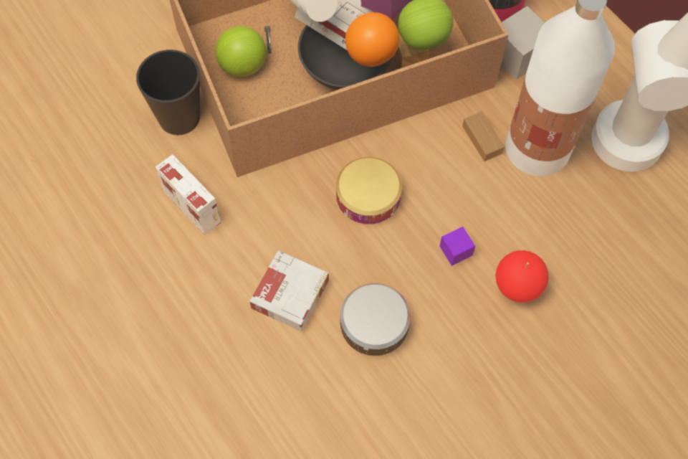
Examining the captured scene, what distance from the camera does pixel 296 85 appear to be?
1.354 m

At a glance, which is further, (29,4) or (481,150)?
(29,4)

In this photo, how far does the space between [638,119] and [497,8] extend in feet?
0.887

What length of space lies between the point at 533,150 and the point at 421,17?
223mm

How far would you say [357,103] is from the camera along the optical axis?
1251 millimetres

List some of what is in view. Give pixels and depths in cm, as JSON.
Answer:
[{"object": "block", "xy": [483, 136], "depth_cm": 130.2}, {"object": "bolt", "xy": [267, 31], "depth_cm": 138.5}]

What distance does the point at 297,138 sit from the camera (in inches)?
49.94

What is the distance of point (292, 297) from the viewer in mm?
1194

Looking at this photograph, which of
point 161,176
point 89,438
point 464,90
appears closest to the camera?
point 89,438

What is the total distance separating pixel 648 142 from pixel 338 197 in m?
0.414

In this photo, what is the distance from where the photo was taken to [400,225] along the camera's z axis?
126.6cm

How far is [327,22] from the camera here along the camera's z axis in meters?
1.295

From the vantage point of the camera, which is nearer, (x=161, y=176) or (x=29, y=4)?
(x=161, y=176)

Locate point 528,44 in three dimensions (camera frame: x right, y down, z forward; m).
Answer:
(0.249, -0.250, 1.319)

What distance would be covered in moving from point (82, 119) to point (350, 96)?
37.9 centimetres

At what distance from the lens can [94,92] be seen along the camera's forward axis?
1351 millimetres

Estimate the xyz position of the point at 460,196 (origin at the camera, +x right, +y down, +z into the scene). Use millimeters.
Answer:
(153, -44, 1285)

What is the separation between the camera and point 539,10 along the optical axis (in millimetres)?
1416
